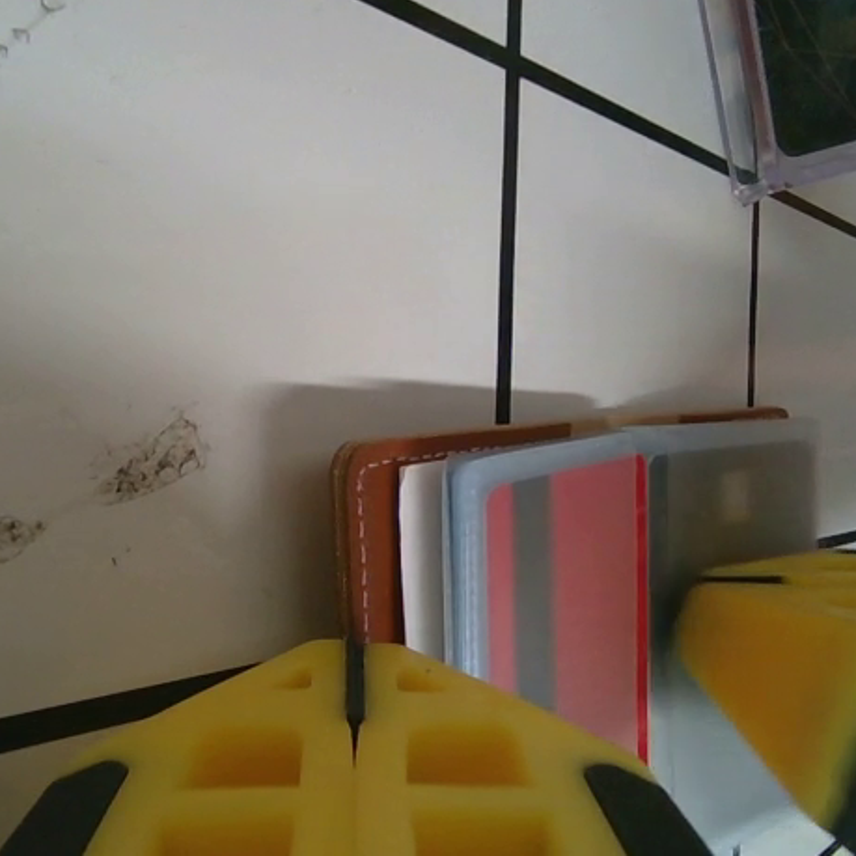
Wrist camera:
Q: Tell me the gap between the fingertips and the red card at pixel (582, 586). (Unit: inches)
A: Approximately 1.8 inches.
